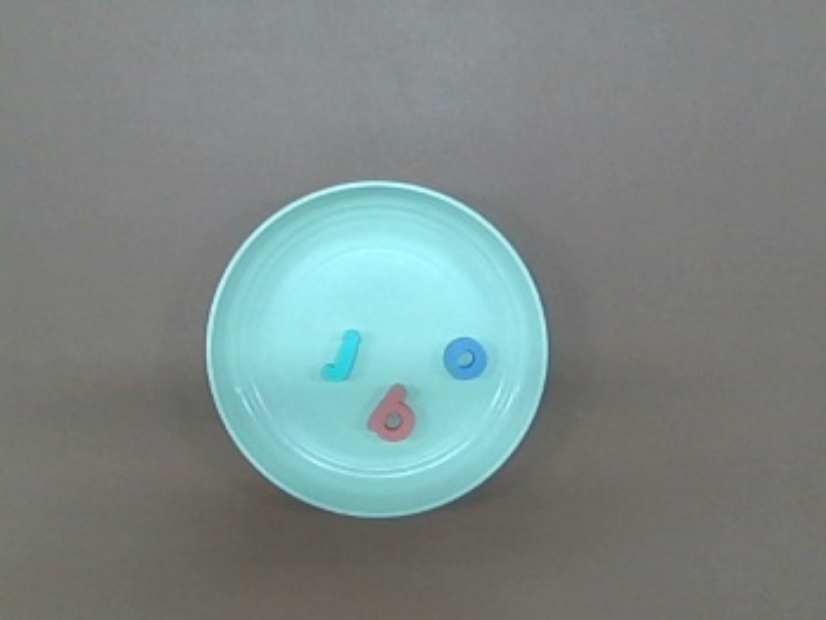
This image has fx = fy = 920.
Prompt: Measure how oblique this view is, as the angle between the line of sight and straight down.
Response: 8 deg

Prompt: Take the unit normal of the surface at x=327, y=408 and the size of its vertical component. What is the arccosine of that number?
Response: 3 deg

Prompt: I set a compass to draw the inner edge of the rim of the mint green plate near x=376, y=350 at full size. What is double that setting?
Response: 18.6 centimetres

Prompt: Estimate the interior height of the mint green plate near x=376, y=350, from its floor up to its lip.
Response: 2.2 centimetres

